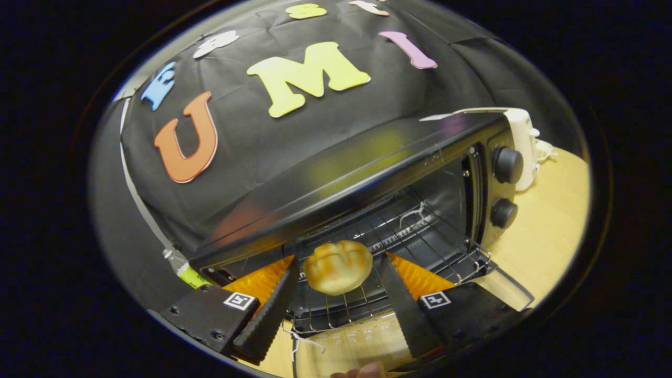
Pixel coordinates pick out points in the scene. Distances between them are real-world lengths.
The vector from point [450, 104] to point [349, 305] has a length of 751 mm.
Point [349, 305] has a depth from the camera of 187 mm.
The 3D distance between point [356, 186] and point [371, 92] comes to 479 mm.
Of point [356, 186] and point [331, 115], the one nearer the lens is point [356, 186].
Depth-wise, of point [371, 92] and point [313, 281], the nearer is point [313, 281].
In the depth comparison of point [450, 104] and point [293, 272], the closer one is point [293, 272].
